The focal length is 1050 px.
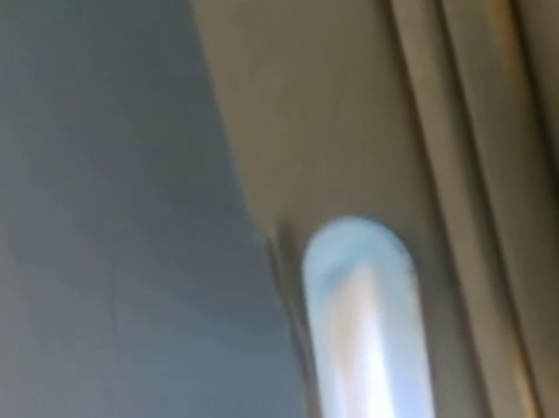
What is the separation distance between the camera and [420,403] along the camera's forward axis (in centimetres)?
13.1

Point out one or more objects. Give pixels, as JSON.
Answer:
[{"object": "grey window", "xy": [33, 151]}]

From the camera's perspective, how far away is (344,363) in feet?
0.426

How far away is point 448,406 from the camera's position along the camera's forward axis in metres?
0.132

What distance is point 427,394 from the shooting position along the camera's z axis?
131 millimetres

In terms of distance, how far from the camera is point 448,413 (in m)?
0.132
